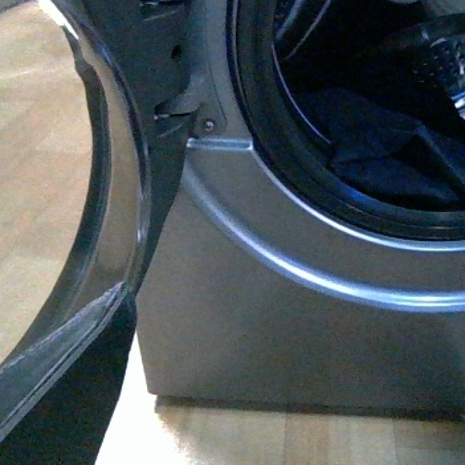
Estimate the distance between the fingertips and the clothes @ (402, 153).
16.2 inches
